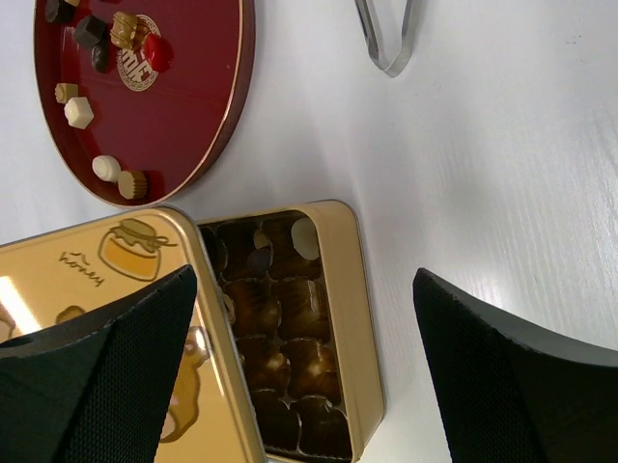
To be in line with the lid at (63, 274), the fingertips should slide 0.133 m left.
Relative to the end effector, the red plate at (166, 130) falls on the left.
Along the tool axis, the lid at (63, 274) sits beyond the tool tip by 0.031 m.
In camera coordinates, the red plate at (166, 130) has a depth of 0.363 m.
